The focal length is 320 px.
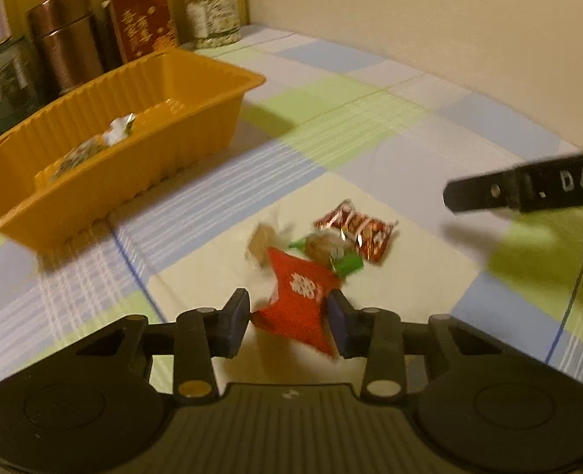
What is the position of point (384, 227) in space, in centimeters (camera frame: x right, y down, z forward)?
(6.1, -0.6, 20.5)

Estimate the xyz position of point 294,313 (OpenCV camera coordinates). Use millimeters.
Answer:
(1, 35, 144)

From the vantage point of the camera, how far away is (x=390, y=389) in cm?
6.3

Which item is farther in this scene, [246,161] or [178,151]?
[246,161]

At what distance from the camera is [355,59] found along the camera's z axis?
0.450 m

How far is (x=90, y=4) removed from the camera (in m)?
0.334

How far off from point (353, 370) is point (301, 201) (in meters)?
0.133

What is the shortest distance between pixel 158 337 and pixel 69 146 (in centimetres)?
35.0

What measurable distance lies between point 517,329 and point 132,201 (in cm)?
30.8

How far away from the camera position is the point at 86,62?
1.240 ft

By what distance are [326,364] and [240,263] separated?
0.087 metres

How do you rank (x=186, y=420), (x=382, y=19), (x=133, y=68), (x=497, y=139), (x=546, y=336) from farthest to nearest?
(x=382, y=19) > (x=133, y=68) > (x=497, y=139) > (x=546, y=336) > (x=186, y=420)

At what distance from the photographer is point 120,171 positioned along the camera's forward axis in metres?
0.220

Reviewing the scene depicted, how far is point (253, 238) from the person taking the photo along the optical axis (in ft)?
0.639

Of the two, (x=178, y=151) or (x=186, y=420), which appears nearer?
(x=186, y=420)

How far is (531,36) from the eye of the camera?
0.265 metres

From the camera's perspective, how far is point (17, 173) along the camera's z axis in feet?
0.893

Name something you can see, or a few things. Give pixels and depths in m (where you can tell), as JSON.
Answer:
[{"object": "orange tray", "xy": [195, 134], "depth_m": 0.252}, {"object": "red packet", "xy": [301, 305], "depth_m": 0.147}, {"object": "small brown candy", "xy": [260, 239]}, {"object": "red-and-silver wrapper", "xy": [357, 231], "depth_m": 0.205}, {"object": "green-ended candy", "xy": [327, 249], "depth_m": 0.192}]
